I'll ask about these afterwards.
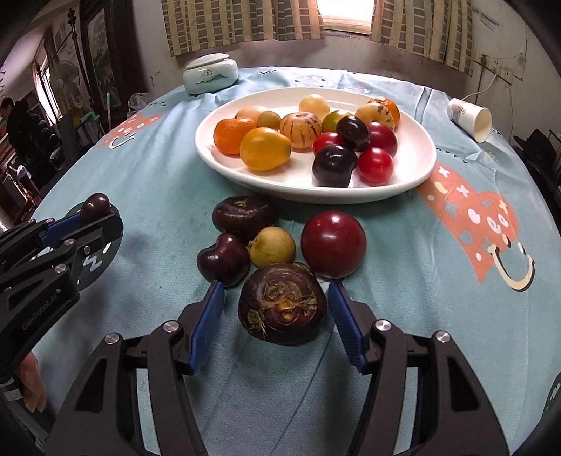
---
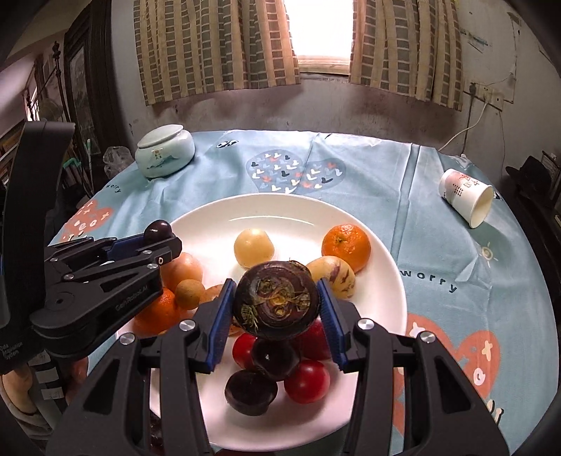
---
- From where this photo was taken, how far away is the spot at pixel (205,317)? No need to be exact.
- Looks like 8 cm.
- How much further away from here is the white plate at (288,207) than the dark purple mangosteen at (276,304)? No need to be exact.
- That's about 15 cm.
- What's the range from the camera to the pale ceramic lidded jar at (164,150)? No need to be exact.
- Its depth is about 36 cm.
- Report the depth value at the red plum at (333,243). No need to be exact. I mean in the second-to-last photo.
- Looks like 11 cm.
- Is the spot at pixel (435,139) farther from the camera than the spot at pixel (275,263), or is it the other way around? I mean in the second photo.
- The spot at pixel (435,139).
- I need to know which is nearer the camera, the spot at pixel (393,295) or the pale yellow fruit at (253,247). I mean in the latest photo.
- That would be the spot at pixel (393,295).
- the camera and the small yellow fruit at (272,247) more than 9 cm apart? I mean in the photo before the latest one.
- yep
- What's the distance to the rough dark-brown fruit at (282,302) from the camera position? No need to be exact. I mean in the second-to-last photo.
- About 10 cm from the camera.
